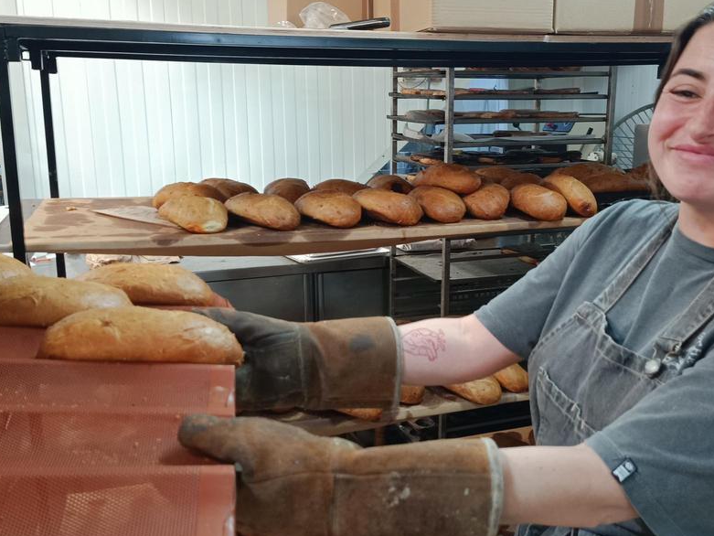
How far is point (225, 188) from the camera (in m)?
2.521
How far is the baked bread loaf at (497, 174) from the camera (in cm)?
276.8
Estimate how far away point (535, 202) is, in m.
2.455
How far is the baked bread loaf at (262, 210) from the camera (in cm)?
216.0
